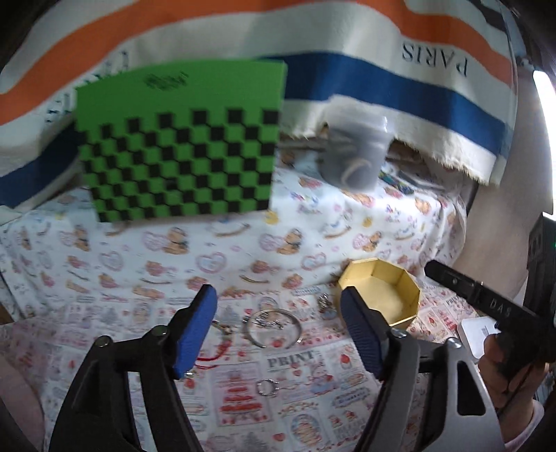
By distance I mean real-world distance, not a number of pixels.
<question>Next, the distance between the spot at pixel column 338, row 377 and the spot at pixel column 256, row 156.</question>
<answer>23.7 cm</answer>
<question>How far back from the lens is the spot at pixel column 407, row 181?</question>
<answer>32.9 cm</answer>
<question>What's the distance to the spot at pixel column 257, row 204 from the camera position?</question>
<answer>19.0 cm</answer>
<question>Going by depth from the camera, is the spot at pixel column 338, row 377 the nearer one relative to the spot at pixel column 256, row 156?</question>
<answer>no</answer>
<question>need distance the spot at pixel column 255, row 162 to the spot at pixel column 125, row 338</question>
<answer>25.2 cm</answer>
